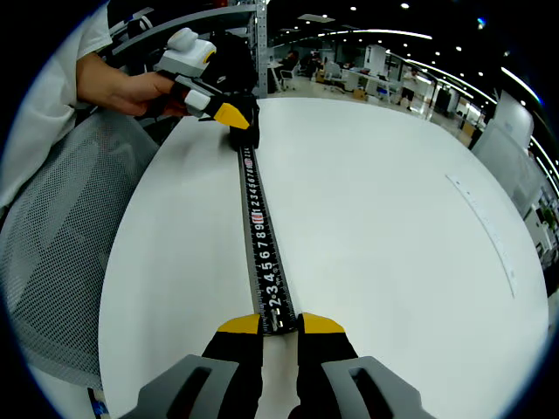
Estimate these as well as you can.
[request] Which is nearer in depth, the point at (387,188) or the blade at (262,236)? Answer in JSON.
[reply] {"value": "blade at (262,236)"}
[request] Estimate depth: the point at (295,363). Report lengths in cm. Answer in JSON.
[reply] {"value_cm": 10.2}
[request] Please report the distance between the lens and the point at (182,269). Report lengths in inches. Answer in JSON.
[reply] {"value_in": 5.7}
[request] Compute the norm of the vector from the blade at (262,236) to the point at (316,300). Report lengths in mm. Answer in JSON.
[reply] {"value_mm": 72}
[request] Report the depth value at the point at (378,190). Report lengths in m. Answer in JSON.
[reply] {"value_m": 0.211}
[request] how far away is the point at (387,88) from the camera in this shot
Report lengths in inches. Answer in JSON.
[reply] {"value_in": 118.9}
